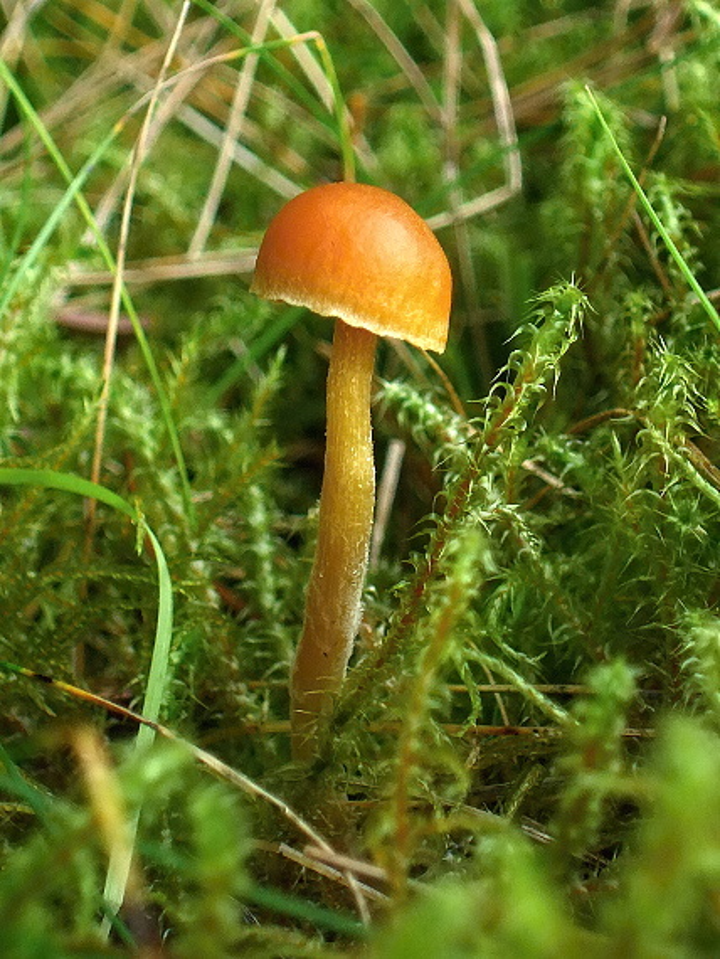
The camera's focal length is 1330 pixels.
* **depth of the mushroom at (x=367, y=305) (mm):** 102
* **depth of the orange mushroom cap (mm):** 101
* **depth of the mushroom stem (mm):** 113
* **depth of the surface at (x=318, y=603) (mm):** 113
* **depth of the surface at (x=121, y=677) (mm):** 127
